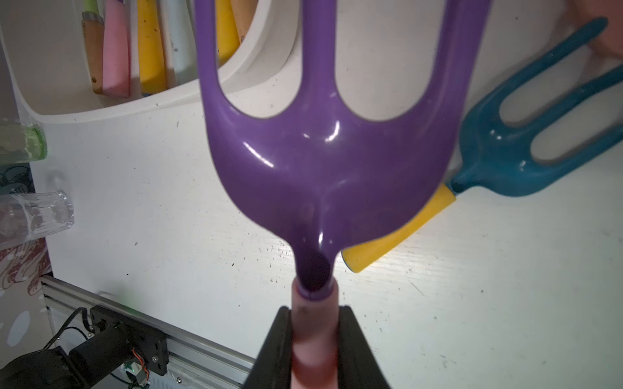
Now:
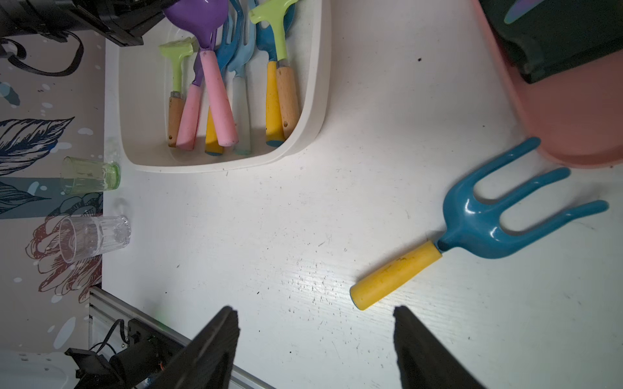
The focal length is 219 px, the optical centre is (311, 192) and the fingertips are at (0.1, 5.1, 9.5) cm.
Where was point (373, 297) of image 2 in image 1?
[370, 257]
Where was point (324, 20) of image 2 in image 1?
out of view
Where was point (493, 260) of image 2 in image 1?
[518, 198]
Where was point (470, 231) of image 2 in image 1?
[491, 166]
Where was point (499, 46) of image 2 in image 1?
out of view
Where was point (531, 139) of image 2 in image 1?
[582, 30]
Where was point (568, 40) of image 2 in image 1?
out of view
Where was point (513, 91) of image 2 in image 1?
out of view
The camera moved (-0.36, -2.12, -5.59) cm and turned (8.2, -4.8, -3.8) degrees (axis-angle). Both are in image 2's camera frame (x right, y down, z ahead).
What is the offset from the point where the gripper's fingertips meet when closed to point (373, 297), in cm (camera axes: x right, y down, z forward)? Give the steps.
Match in image 1: (370, 257)
Lens distortion: small
Corrected for the turn = (370, 257) rotated by (-8.2, 4.8, 3.8) degrees = (388, 300)
Parallax in x = 388 - 373 = 15 px
Pixels from centre = 388 - 311 = 77 px
Depth = (focal length * move right - pixels from centre * move ahead) / parallax = (219 * (-0.36) - 77 * (-5.59)) / 15 = (-78.84 - (-430.43)) / 15 = 351.59 / 15 = 23.4 cm
Right of the camera ~ 6.6 cm
Down from the camera ~ 10.5 cm
Offset = (right, down, depth) - fingertips = (6.6, 10.5, 23.4) - (0.1, 5.1, 9.5) = (6.5, 5.4, 13.9) cm
Between the fingers? no
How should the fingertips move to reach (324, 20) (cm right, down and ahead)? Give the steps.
Match in image 1: out of view, so can't triangulate
Depth by eye ~ 19.8 cm
Right of the camera ~ 1.1 cm
Down from the camera ~ -14.5 cm
Offset = (right, down, depth) - fingertips = (1.1, -14.5, 19.8) - (0.1, 5.1, 9.5) = (1.0, -19.6, 10.3) cm
Between the fingers? no
